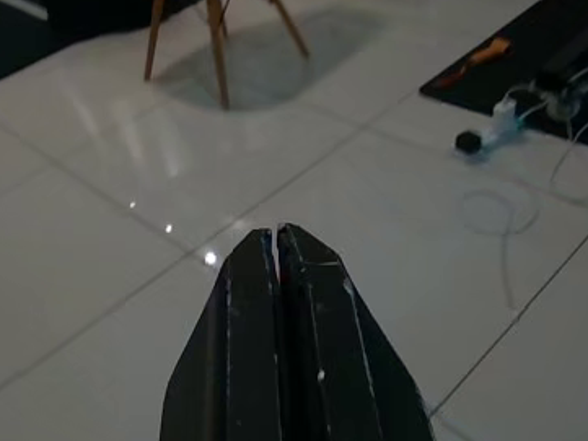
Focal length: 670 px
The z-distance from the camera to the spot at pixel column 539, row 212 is 4.1 feet.
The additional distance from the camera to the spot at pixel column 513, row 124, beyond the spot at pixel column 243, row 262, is 4.3 feet.
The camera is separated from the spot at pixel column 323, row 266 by 0.3 feet.
